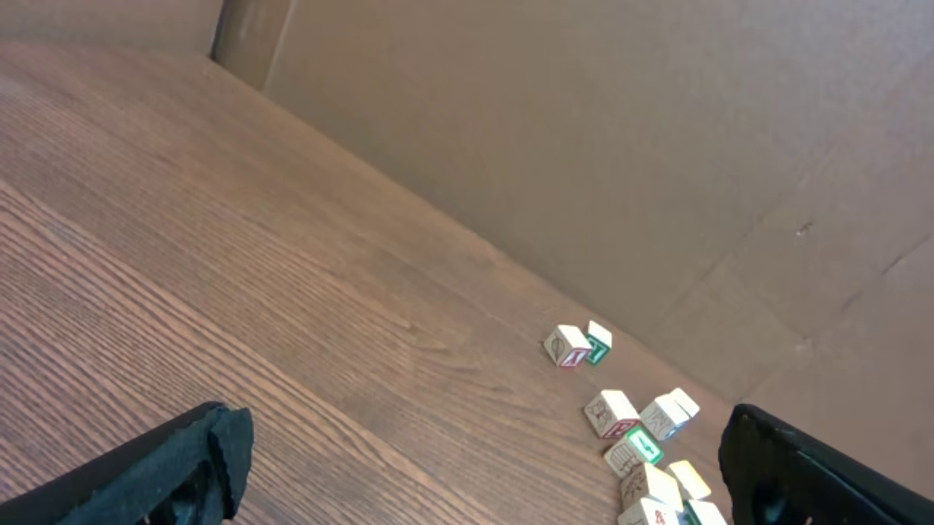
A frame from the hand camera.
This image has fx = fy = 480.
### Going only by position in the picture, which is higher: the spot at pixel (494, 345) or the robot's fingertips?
the spot at pixel (494, 345)

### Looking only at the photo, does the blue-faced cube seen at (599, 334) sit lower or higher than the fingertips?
higher

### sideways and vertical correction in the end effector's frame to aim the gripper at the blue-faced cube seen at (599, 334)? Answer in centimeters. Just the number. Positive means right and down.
13.9, 21.9

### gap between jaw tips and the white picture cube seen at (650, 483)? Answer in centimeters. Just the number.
31.2

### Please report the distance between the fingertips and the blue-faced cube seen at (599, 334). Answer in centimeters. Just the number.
43.6

